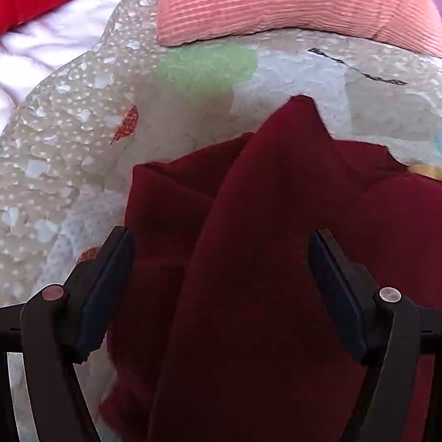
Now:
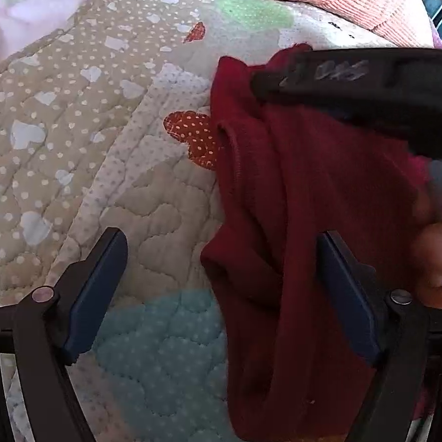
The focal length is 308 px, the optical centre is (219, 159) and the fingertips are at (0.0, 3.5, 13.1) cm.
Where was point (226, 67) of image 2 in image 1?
[139, 181]
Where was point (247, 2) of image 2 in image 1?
[197, 56]
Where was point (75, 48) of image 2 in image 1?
out of view
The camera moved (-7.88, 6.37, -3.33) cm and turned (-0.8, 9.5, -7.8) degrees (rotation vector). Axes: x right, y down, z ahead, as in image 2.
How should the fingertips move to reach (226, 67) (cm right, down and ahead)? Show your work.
In image 1: (139, 181)
Lens distortion: small
Corrected for the turn = (139, 181) rotated by (0.8, -9.5, 7.8) degrees = (80, 163)
Shift in x = 80 − 226 = -146 px
Pixels from centre = 80 − 219 = -139 px
Depth = (focal length × move right − pixels from centre × move ahead) ÷ shift = (308 × (-7.88) − (-139) × (-3.33)) ÷ (-146) = (-2427.04 − 462.87) ÷ (-146) = -2889.91 ÷ (-146) = 19.8 cm
Right of the camera ≈ 0.4 cm
Down from the camera ≈ -6.1 cm
From the fingertips = (right, down, depth) − fingertips = (0.4, -6.1, 19.8) − (0.0, 3.5, 13.1) = (0.4, -9.6, 6.7) cm
Between the fingers? no
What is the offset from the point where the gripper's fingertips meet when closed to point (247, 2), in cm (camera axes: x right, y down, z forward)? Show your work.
In image 1: (197, 56)
Lens distortion: significant, but it mostly cancels in the depth
Corrected for the turn = (197, 56) rotated by (0.8, -9.5, 7.8) degrees = (160, 43)
Shift in x = 160 − 247 = -87 px
Pixels from centre = 160 − 219 = -59 px
Depth = (focal length × move right − pixels from centre × move ahead) ÷ shift = (308 × (-7.88) − (-59) × (-3.33)) ÷ (-87) = (-2427.04 − 196.47) ÷ (-87) = -2623.51 ÷ (-87) = 30.2 cm
Right of the camera ≈ 3.0 cm
Down from the camera ≈ -17.1 cm
From the fingertips = (right, down, depth) − fingertips = (3.0, -17.1, 30.2) − (0.0, 3.5, 13.1) = (3.0, -20.6, 17.1) cm
Between the fingers? no
